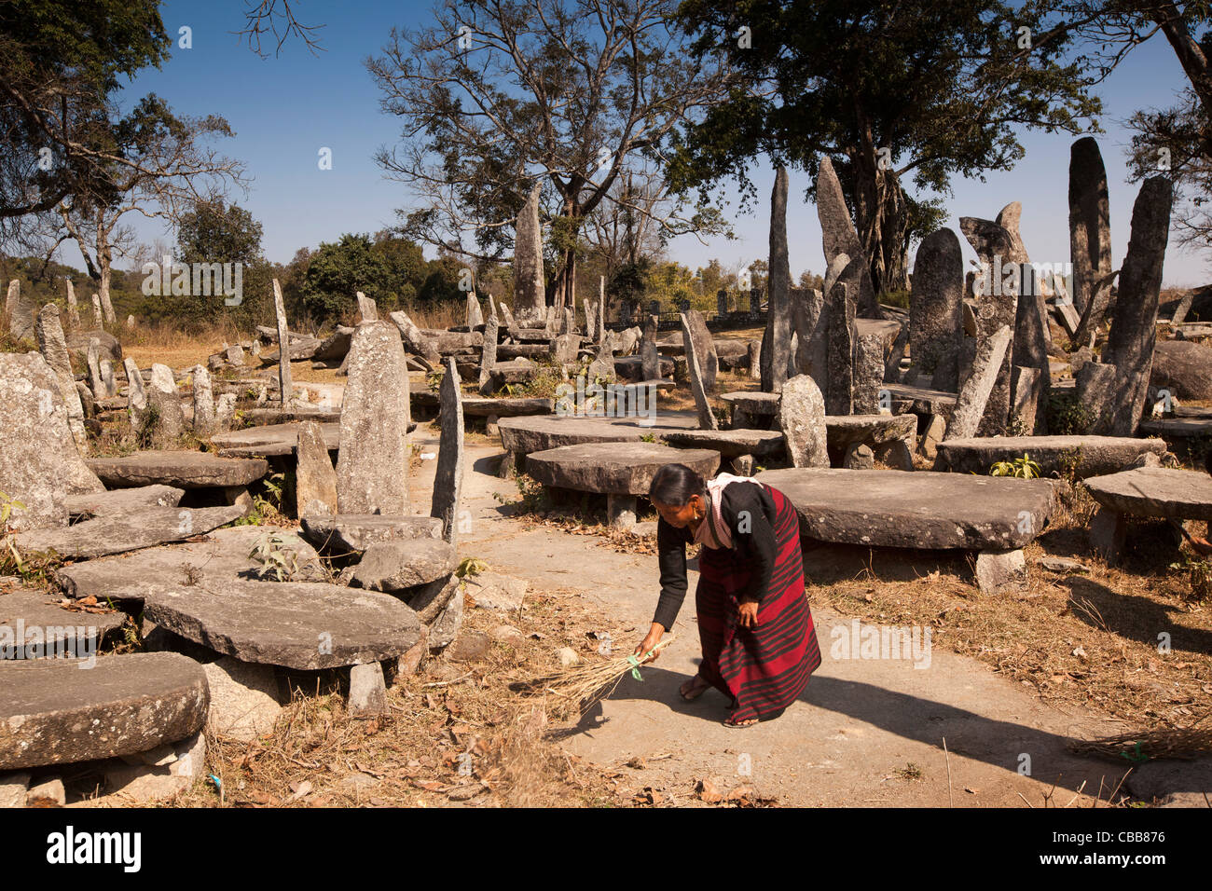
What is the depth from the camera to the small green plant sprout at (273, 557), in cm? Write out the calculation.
Edge pixels: (248, 557), (297, 557)
True size across the line of sight ≈ 25.6 cm
Size in the image = 297 − 248 = 49 px
Focal length ≈ 820 px
Depth = focal length × true size ÷ size in the image = 820 × 25.6 ÷ 49 = 428.4 cm
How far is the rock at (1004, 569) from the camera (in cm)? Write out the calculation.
Edge pixels: (975, 571), (1027, 572)
True size across the line of sight ≈ 33.6 cm
Size in the image = √((1027 − 975)² + (572 − 571)²) = 52 px
Depth = focal length × true size ÷ size in the image = 820 × 33.6 ÷ 52 = 529.8 cm
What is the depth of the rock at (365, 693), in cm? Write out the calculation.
Edge pixels: (369, 663), (369, 718)
True size across the line of sight ≈ 24.9 cm
Size in the image = 718 − 663 = 55 px
Depth = focal length × true size ÷ size in the image = 820 × 24.9 ÷ 55 = 371.2 cm
